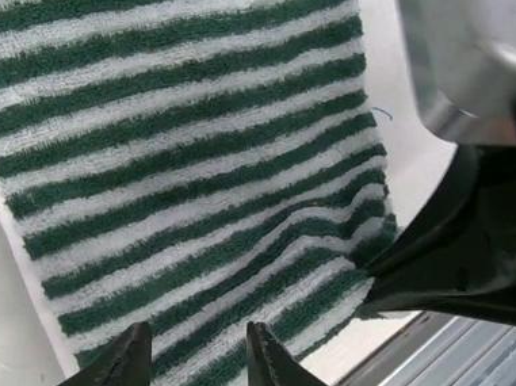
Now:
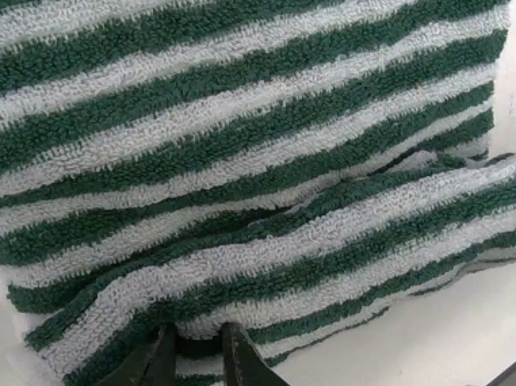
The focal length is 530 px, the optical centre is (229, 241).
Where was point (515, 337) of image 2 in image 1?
hidden
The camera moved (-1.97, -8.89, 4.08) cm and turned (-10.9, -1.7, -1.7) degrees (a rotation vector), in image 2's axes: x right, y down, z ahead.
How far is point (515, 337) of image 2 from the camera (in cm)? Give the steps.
Match in image 1: hidden, so can't triangulate
Depth ≈ 29.4 cm
